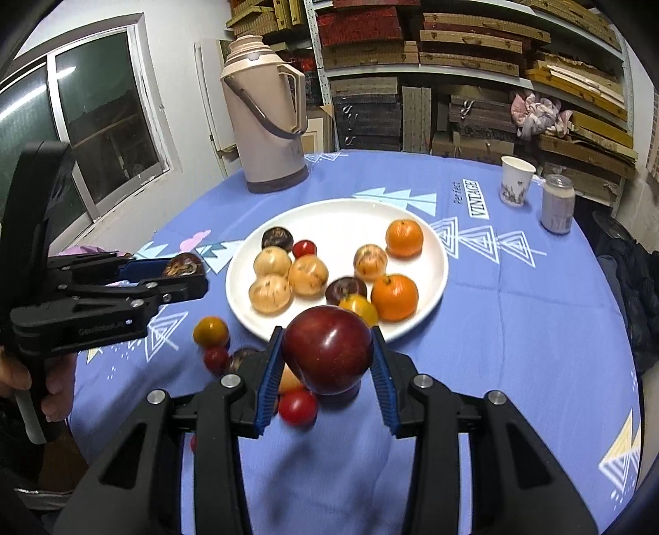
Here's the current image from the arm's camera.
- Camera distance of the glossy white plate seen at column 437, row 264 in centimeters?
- 26.4 cm.
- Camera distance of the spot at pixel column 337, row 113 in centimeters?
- 129.2 cm.
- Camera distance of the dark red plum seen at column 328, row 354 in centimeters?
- 9.9 cm.
